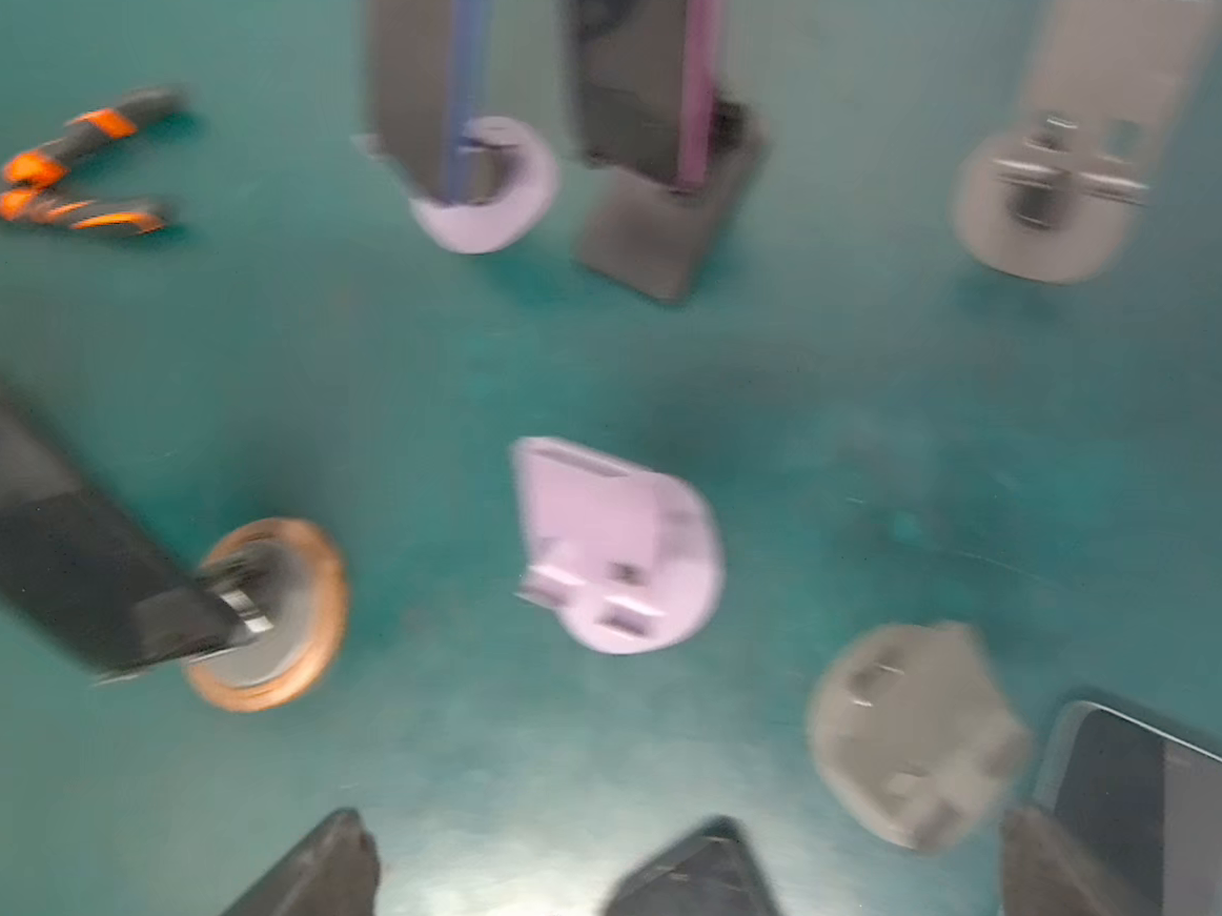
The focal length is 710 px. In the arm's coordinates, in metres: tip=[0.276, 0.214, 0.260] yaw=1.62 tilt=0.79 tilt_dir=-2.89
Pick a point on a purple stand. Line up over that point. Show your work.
Purple stand: at (620, 528)
Where the gripper would land: (779, 729)
Gap right in the picture ~ -0.051 m
Gap up in the picture ~ 0.073 m
Picture right, in the arm's axes = (cos(yaw), sin(yaw)) = (cos(1.62), sin(1.62)) = (-0.049, 0.999)
Picture up, in the arm's axes = (-sin(yaw), cos(yaw)) = (-0.999, -0.049)
Move = gap right * picture right + gap up * picture up = -0.051 * (-0.049, 0.999) + 0.073 * (-0.999, -0.049) = (-0.070, -0.055) m
Target = tip + move = (0.276, 0.214) + (-0.070, -0.055) = (0.206, 0.159) m
Distance to move = sqrt((-0.070)**2 + (-0.055)**2) = 0.089 m
Lined up before the move (within 0.02 m)? 0.089 >= 0.02, so no
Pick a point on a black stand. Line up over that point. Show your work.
Black stand: at (648, 235)
Where the gripper would land: (779, 729)
Gap right in the picture ~ -0.061 m
Gap up in the picture ~ 0.244 m
Picture right, in the arm's axes = (cos(yaw), sin(yaw)) = (cos(1.62), sin(1.62)) = (-0.049, 0.999)
Picture up, in the arm's axes = (-sin(yaw), cos(yaw)) = (-0.999, -0.049)
Move = gap right * picture right + gap up * picture up = -0.061 * (-0.049, 0.999) + 0.244 * (-0.999, -0.049) = (-0.241, -0.073) m
Target = tip + move = (0.276, 0.214) + (-0.241, -0.073) = (0.035, 0.141) m
Distance to move = sqrt((-0.241)**2 + (-0.073)**2) = 0.252 m
Lined up before the move (within 0.02 m)? 0.252 >= 0.02, so no
